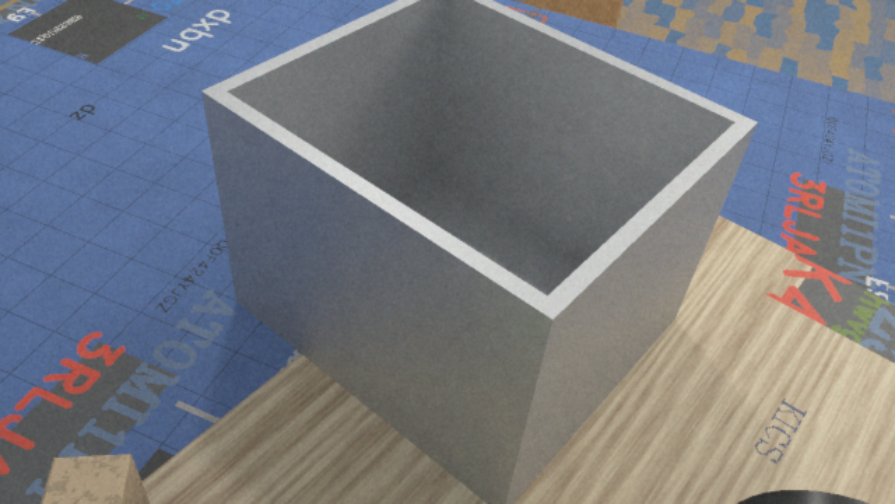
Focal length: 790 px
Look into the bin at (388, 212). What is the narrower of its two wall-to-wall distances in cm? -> 10.0
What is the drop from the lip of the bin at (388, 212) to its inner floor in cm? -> 8.7
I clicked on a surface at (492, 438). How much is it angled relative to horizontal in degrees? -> 90
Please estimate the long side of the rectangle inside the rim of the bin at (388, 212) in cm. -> 11.6
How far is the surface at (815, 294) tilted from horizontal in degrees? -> 0
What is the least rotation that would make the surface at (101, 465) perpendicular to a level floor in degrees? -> 90
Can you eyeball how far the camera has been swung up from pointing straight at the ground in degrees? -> 46
